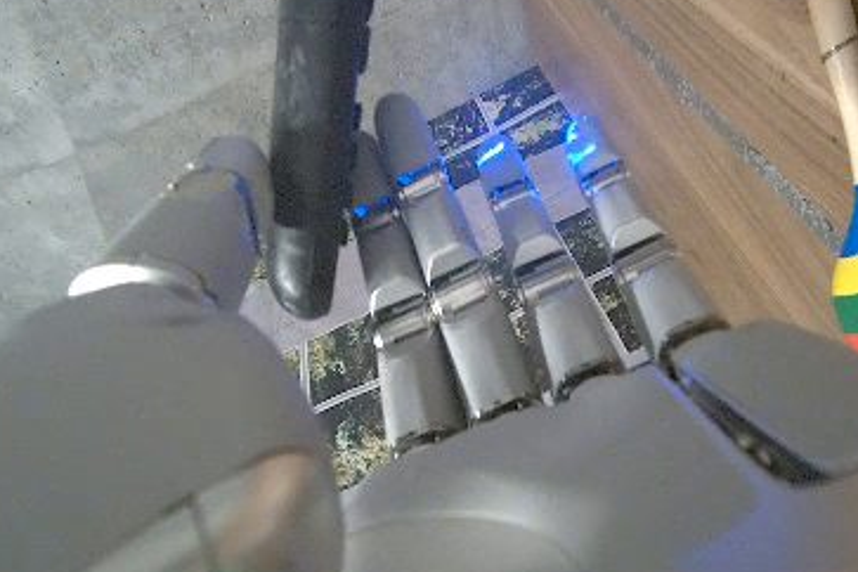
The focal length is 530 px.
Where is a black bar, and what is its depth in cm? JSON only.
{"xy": [325, 62], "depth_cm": 11.9}
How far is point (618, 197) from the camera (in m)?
0.141
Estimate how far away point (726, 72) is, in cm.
38.0
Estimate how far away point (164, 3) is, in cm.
78.3
